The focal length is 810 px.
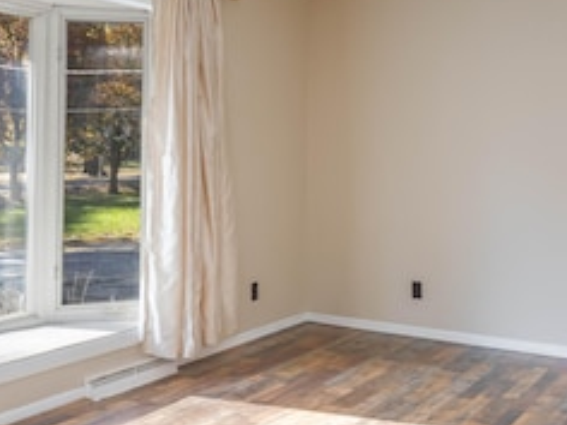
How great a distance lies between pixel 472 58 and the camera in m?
5.11

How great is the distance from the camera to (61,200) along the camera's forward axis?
178 inches

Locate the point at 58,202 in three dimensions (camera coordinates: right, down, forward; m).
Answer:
(-1.22, -0.04, 4.50)

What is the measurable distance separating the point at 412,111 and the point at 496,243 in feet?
3.44

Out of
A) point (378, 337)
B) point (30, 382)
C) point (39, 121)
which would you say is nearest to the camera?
point (30, 382)

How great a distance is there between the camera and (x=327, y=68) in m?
5.71

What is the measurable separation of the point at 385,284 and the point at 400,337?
38cm

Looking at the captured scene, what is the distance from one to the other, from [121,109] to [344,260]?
1.89m

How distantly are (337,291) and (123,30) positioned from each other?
2.28m

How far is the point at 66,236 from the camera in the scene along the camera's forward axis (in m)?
4.57

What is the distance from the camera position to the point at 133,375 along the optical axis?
4231mm

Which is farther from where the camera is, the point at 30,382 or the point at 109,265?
the point at 109,265

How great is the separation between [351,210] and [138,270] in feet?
5.37

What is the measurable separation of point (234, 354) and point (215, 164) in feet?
3.87

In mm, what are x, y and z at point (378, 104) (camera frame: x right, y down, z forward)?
(650, -719, 5506)

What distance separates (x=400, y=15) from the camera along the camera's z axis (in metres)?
5.40

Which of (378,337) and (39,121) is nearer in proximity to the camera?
(39,121)

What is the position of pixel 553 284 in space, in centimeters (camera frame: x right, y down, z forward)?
(166, 44, 482)

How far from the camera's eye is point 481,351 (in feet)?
16.2

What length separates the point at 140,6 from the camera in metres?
4.39

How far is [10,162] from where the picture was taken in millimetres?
4396

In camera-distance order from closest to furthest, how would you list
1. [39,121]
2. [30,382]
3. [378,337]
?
[30,382]
[39,121]
[378,337]

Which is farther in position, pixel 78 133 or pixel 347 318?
pixel 347 318
